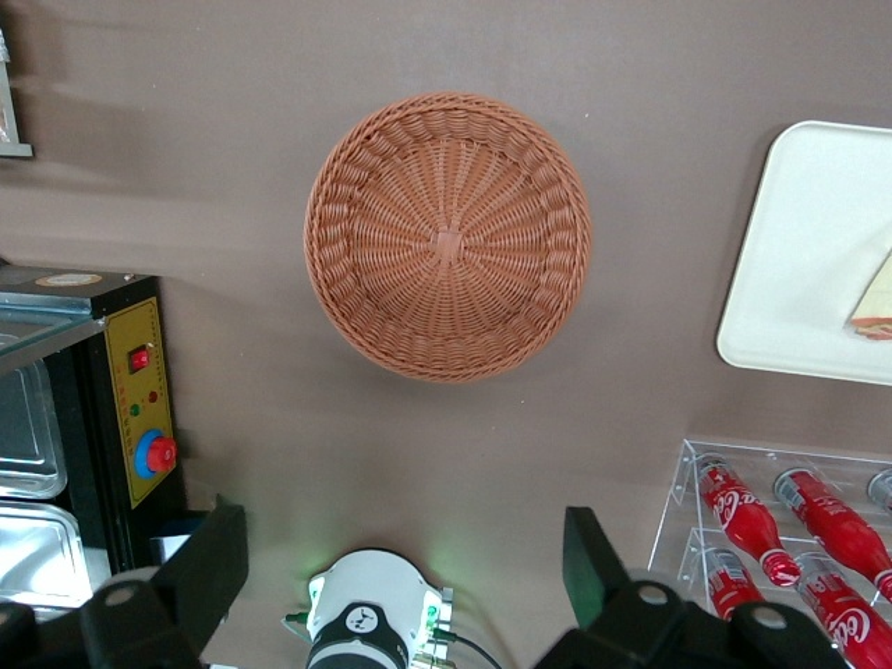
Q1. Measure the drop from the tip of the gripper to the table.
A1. About 475mm

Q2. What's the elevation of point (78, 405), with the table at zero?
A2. About 136mm

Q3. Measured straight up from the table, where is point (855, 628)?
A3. About 198mm

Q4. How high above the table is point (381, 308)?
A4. About 16mm

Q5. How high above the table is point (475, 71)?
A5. About 0mm

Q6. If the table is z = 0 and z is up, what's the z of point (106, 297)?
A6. About 101mm

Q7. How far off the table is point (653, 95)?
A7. About 0mm

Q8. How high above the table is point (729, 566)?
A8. About 125mm

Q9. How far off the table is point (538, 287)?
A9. About 16mm

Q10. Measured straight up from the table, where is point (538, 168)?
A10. About 30mm

